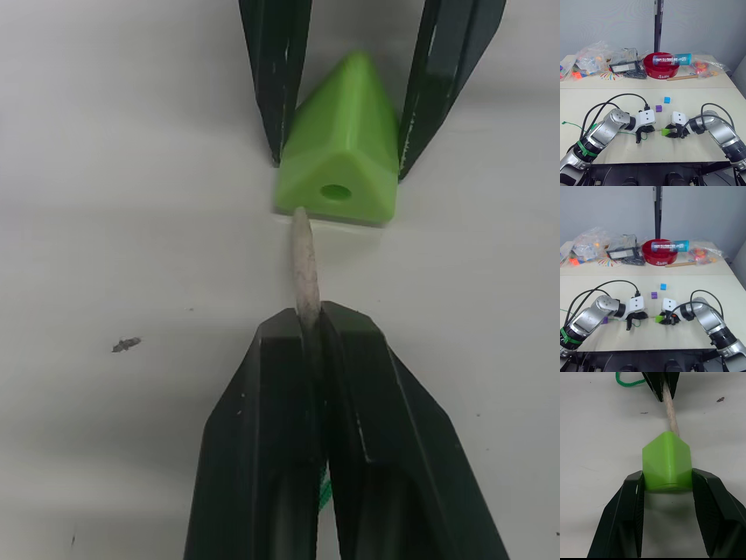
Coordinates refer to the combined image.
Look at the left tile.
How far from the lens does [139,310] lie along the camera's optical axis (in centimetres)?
11.6

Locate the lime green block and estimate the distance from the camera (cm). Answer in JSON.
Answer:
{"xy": [341, 158], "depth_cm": 10.3}

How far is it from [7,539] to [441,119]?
0.458ft

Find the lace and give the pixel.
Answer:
(304,261)

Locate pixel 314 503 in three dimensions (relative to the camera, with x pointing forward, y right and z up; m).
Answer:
(0.060, 0.004, -0.029)

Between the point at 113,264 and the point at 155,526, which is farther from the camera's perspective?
the point at 113,264

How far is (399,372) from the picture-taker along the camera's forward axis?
71 millimetres

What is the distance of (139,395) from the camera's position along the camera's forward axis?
0.358ft

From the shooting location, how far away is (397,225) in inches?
4.75

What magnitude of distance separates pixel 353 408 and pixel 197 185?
83 mm

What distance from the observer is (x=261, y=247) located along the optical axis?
0.392 feet

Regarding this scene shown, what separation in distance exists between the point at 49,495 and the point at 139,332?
4.1cm

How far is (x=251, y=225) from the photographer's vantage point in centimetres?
12.2

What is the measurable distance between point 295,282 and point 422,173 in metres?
0.05

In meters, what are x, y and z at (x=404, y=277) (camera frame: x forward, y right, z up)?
(0.116, 0.031, 0.001)

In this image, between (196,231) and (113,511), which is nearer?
(113,511)

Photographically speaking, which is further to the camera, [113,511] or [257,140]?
[257,140]

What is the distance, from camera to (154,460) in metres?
0.10

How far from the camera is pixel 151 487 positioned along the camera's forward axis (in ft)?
0.34
